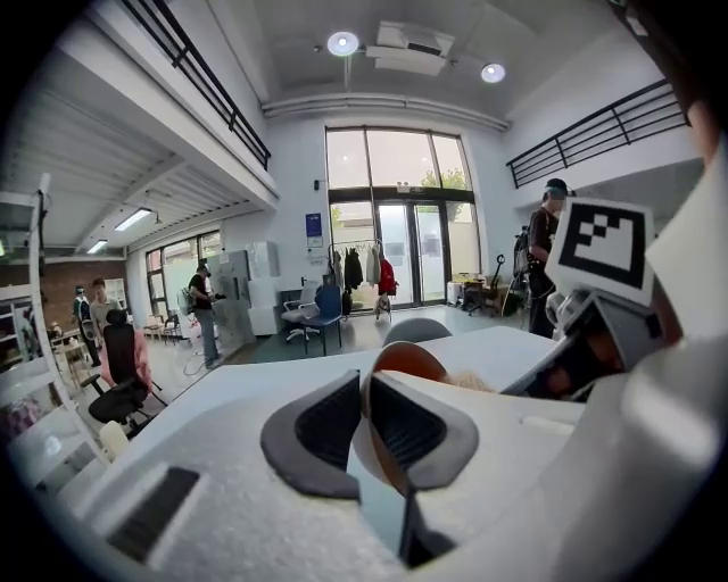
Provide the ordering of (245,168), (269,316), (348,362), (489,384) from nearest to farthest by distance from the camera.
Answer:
(489,384)
(348,362)
(245,168)
(269,316)

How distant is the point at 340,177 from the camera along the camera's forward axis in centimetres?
338.4

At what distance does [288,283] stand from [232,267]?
107.4 centimetres

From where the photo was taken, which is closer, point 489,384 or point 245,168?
point 489,384

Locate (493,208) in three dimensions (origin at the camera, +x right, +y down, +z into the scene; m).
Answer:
(3.140, -1.873, 3.390)

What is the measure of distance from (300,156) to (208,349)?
4.045m

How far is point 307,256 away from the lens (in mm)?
3186

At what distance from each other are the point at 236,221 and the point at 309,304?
255.7 cm

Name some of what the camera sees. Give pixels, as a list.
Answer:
- bowl (407, 355)

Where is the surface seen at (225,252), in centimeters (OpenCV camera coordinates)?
(-251.4, -59.3, 260.6)

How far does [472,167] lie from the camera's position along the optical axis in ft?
11.142

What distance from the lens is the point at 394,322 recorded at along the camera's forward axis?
3012 millimetres

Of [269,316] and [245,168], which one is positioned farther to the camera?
[269,316]

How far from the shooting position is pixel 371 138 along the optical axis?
3.383m

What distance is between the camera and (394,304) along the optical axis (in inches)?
146.49

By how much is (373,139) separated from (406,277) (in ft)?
11.328

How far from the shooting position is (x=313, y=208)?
123.50 inches

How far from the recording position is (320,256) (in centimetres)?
320.6
